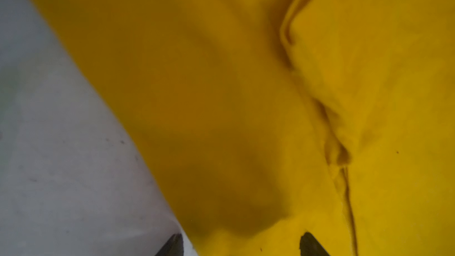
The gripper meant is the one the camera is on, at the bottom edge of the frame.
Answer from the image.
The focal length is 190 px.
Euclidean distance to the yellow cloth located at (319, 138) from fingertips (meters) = 0.067
